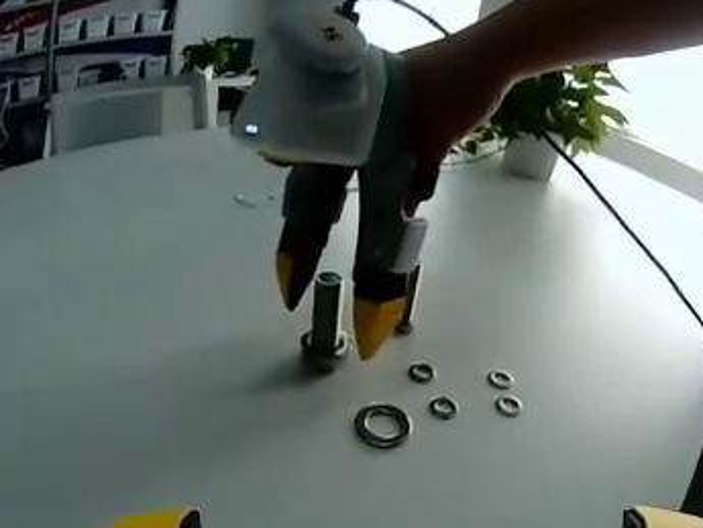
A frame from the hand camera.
> How far is the large upright bolt @ (327, 314) from where the picture was taken in cm? Answer in JSON.
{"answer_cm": 28.3}
> Compare pixel (141, 51) with pixel (231, 465): which one is closer to the camera? Answer in JSON.
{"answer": "pixel (231, 465)"}
> What's the camera's distance to pixel (646, 522) in cm? Answer in JSON.
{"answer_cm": 7.5}
> Would you say pixel (45, 204) or pixel (329, 473) is farther from the camera? Answer in JSON.
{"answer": "pixel (45, 204)"}
> Say the depth of pixel (646, 102). Answer in cm. Answer in JSON.
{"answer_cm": 209.1}
> If I drew a straight line from pixel (329, 473) to the large upright bolt @ (327, 314), how long would it be in cm? Answer in JSON.
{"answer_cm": 10.4}
> is pixel (373, 182) closer than 11 centimeters to the camera
Answer in JSON.
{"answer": false}
